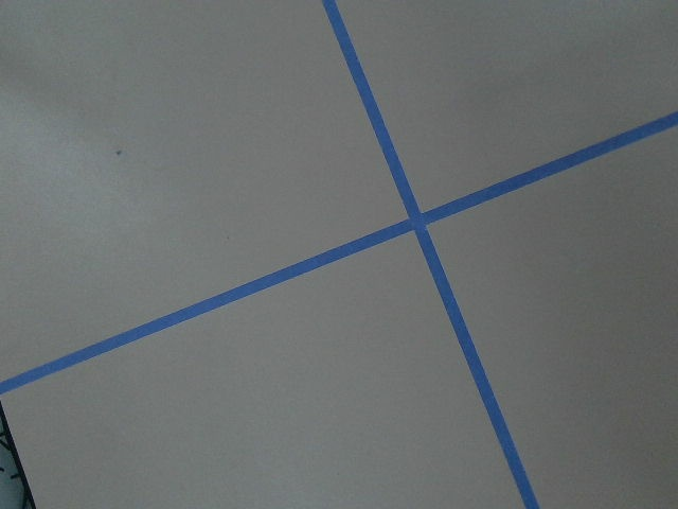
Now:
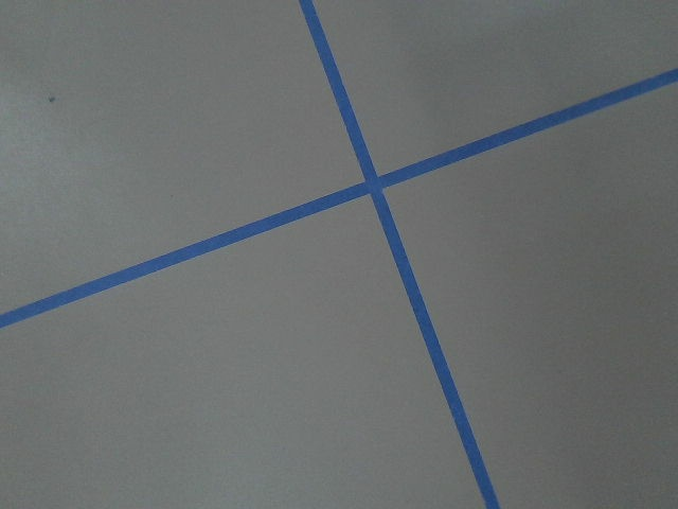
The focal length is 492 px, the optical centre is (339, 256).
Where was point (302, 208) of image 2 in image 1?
[349, 246]
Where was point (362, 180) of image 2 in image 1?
[406, 218]
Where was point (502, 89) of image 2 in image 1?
[543, 123]
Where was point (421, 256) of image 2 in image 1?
[465, 289]
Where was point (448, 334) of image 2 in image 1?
[495, 366]
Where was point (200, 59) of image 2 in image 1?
[250, 109]
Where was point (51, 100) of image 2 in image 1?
[118, 153]
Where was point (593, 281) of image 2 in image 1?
[642, 312]
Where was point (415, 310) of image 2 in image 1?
[461, 342]
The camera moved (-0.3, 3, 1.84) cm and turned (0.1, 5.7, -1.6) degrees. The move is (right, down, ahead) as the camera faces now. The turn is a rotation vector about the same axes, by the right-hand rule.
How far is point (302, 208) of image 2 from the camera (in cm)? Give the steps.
Match in image 1: (349, 246)
Lens distortion: small
Without the rotation = (349, 246) rotated by (-0.1, -5.7, 1.6) degrees = (300, 246)
Disparity in y = 246 − 208 = 38 px
Pixels from centre = 246 − 256 = -10 px
Depth = (focal length × move down − pixels from centre × move ahead) ÷ disparity = (492 × 3 − (-10) × 1.84) ÷ 38 = (1476 − (-18.4)) ÷ 38 = 1494.4 ÷ 38 = 39.3 cm
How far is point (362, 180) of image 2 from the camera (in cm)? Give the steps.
Match in image 1: (406, 218)
Lens distortion: small
Without the rotation = (406, 218) rotated by (-0.1, -5.7, 1.6) degrees = (358, 220)
Disparity in y = 220 − 180 = 40 px
Pixels from centre = 220 − 256 = -36 px
Depth = (focal length × move down − pixels from centre × move ahead) ÷ disparity = (492 × 3 − (-36) × 1.84) ÷ 40 = (1476 − (-66.24)) ÷ 40 = 1542.24 ÷ 40 = 38.6 cm
